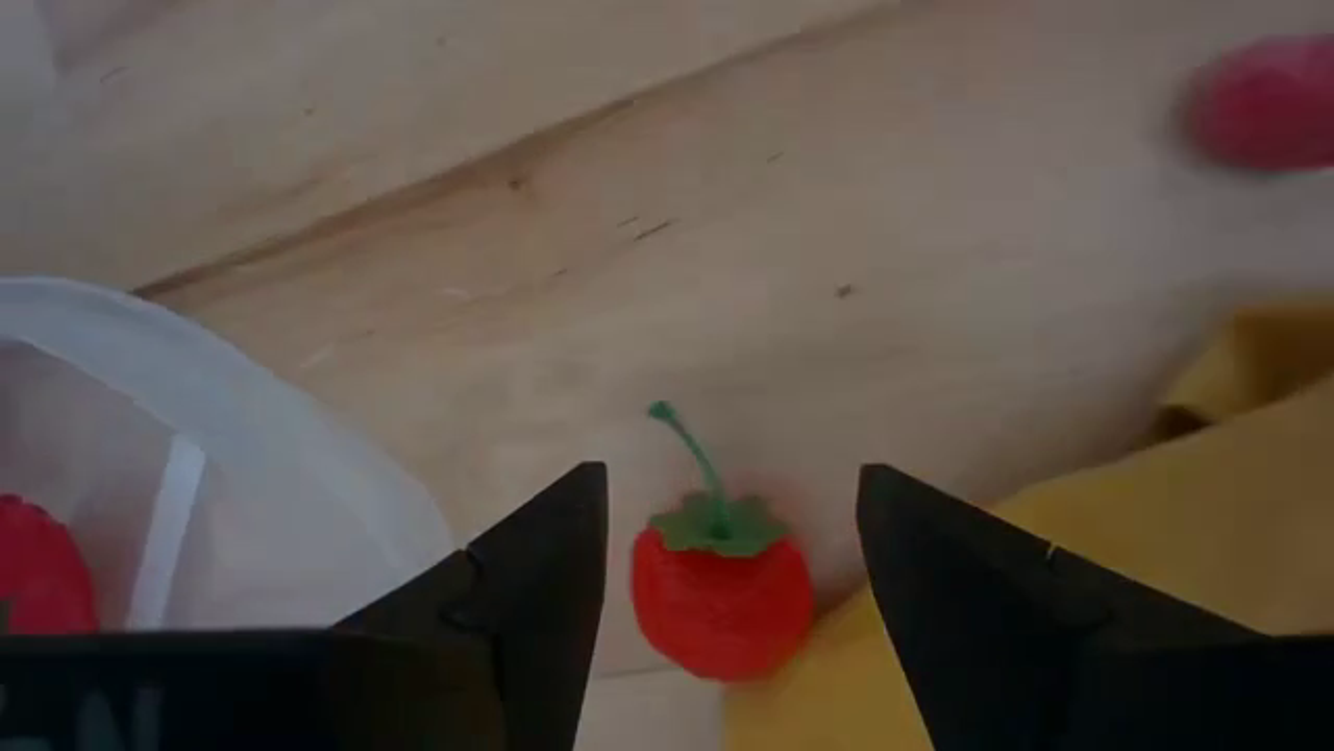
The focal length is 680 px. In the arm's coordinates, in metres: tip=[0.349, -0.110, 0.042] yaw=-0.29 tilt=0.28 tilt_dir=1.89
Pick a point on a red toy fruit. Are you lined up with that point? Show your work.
Red toy fruit: at (720, 576)
Where the gripper would land: (750, 437)
Error right in the image ≈ -0.005 m
Error up in the image ≈ -0.025 m
Image right, in the arm's axes = (cos(yaw), sin(yaw)) = (cos(-0.29), sin(-0.29)) = (0.958, -0.286)
Image up, in the arm's axes = (-sin(yaw), cos(yaw)) = (0.286, 0.958)
Move = error right × image right + error up × image up = -0.005 × (0.958, -0.286) + (-0.025) × (0.286, 0.958) = (-0.012, -0.023) m
Target = tip + move = (0.349, -0.110) + (-0.012, -0.023) = (0.337, -0.133) m
Distance to move = √((-0.012)² + (-0.023)²) = 0.026 m
Lined up (within 0.02 m)? 0.026 ≥ 0.02, so no
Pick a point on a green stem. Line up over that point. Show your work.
Green stem: at (659, 409)
Where the gripper would land: (750, 437)
Error right in the image ≈ -0.023 m
Error up in the image ≈ 0.006 m
Image right, in the arm's axes = (cos(yaw), sin(yaw)) = (cos(-0.29), sin(-0.29)) = (0.958, -0.286)
Image up, in the arm's axes = (-sin(yaw), cos(yaw)) = (0.286, 0.958)
Move = error right × image right + error up × image up = -0.023 × (0.958, -0.286) + 0.006 × (0.286, 0.958) = (-0.020, 0.012) m
Target = tip + move = (0.349, -0.110) + (-0.020, 0.012) = (0.329, -0.098) m
Distance to move = √((-0.020)² + 0.012²) = 0.023 m
Lined up before moving (within 0.02 m)? 0.023 ≥ 0.02, so no
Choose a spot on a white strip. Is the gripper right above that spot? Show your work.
White strip: at (182, 472)
Where the gripper would land: (750, 437)
Error right in the image ≈ -0.169 m
Error up in the image ≈ -0.018 m
Image right, in the arm's axes = (cos(yaw), sin(yaw)) = (cos(-0.29), sin(-0.29)) = (0.958, -0.286)
Image up, in the arm's axes = (-sin(yaw), cos(yaw)) = (0.286, 0.958)
Move = error right × image right + error up × image up = -0.169 × (0.958, -0.286) + (-0.018) × (0.286, 0.958) = (-0.167, 0.031) m
Target = tip + move = (0.349, -0.110) + (-0.167, 0.031) = (0.182, -0.079) m
Distance to move = √((-0.167)² + 0.031²) = 0.170 m
Lined up (within 0.02 m)? 0.170 ≥ 0.02, so no
